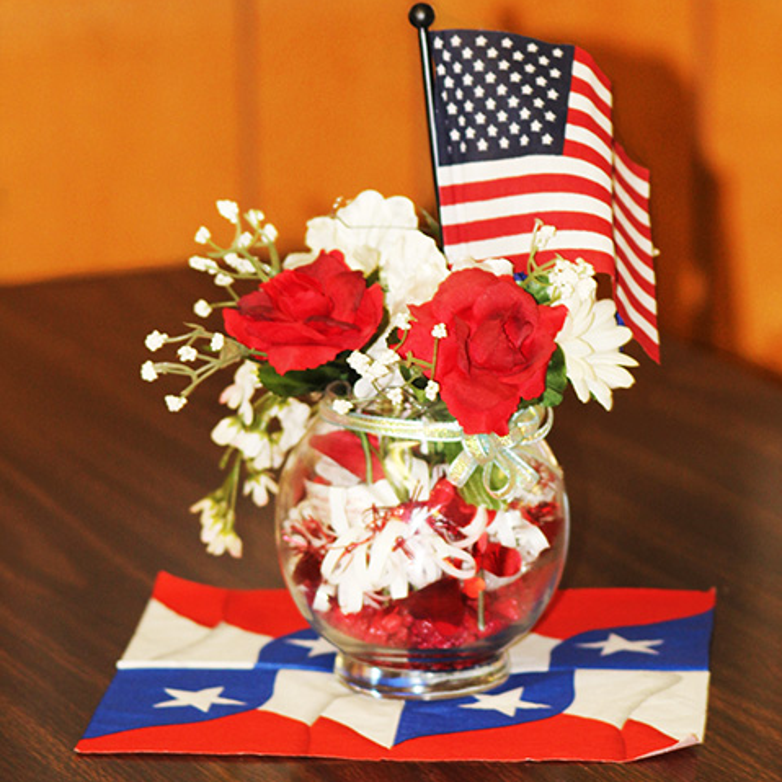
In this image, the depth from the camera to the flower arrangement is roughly 878 mm.
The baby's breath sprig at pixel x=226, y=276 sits 924 mm from the camera.
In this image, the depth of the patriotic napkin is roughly 951 mm.
